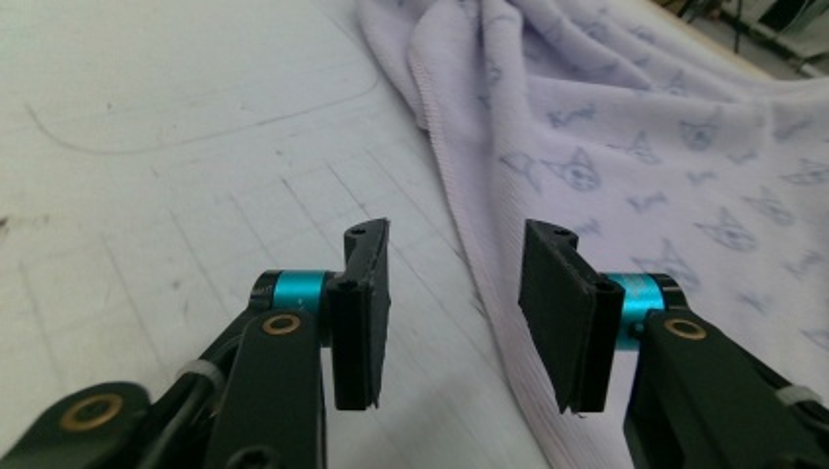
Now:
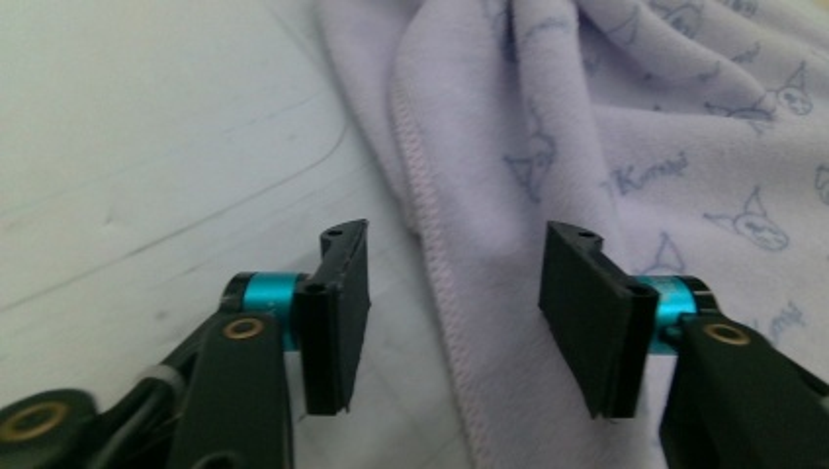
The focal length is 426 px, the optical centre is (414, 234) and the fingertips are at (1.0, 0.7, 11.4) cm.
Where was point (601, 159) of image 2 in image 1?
[538, 104]
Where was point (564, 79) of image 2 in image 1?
[511, 51]
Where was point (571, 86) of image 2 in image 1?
[516, 56]
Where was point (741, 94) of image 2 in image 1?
[636, 82]
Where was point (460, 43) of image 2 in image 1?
[452, 30]
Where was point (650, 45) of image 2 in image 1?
[571, 43]
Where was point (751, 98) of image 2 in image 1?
[643, 84]
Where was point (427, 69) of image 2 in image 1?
[431, 42]
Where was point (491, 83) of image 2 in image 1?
[470, 55]
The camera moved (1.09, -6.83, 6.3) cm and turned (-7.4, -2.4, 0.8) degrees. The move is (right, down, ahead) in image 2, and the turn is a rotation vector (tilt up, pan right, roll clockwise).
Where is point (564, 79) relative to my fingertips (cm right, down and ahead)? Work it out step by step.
In image 1: (511, 51)
Lens distortion: small
With the camera's turn undone = (511, 51) rotated by (7.4, 2.4, -0.8) degrees = (534, -23)
Shift in y = -23 − 79 = -102 px
Pixels from centre = -23 − 234 = -257 px
Depth = (focal length × move down − pixels from centre × move ahead) ÷ shift = (426 × (-6.83) − (-257) × 6.3) ÷ (-102) = (-2909.58 − (-1619.1)) ÷ (-102) = -1290.48 ÷ (-102) = 12.7 cm
Right of the camera = (x − centre x) × depth ÷ focal length = (564 − 414) × 12.7 ÷ 426 = 4.5 cm
Down from the camera = (y − centre y) × depth ÷ focal length = (79 − 234) × 12.7 ÷ 426 = -4.6 cm
Offset = (right, down, depth) − fingertips = (4.5, -4.6, 12.7) − (1.0, 0.7, 11.4) = (3.5, -5.3, 1.3) cm
Is that point where the fingertips would close? no
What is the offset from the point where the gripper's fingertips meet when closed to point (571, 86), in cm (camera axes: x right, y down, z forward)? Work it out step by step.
In image 1: (516, 56)
Lens distortion: small
With the camera's turn undone = (516, 56) rotated by (7.4, 2.4, -0.8) degrees = (540, -17)
Shift in y = -17 − 86 = -103 px
Pixels from centre = -17 − 234 = -251 px
Depth = (focal length × move down − pixels from centre × move ahead) ÷ shift = (426 × (-6.83) − (-251) × 6.3) ÷ (-103) = (-2909.58 − (-1581.3)) ÷ (-103) = -1328.28 ÷ (-103) = 12.9 cm
Right of the camera = (x − centre x) × depth ÷ focal length = (571 − 414) × 12.9 ÷ 426 = 4.8 cm
Down from the camera = (y − centre y) × depth ÷ focal length = (86 − 234) × 12.9 ÷ 426 = -4.5 cm
Offset = (right, down, depth) − fingertips = (4.8, -4.5, 12.9) − (1.0, 0.7, 11.4) = (3.8, -5.2, 1.5) cm
Is that point where the fingertips would close? no
